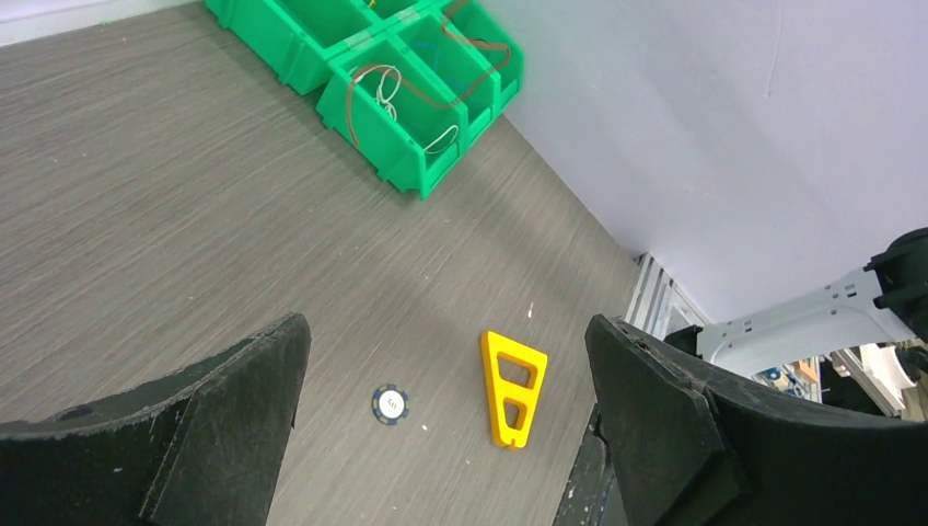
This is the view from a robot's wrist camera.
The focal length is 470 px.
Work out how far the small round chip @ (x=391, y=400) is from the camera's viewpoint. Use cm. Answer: It's roughly 47.7 cm from the lens.
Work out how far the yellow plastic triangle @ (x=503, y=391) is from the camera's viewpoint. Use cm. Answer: It's roughly 54.8 cm from the lens.
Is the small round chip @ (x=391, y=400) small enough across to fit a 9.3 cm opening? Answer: Yes
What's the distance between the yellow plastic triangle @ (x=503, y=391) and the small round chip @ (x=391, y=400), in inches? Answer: It's about 5.5 in.
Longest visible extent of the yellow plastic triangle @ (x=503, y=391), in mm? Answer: close to 124 mm
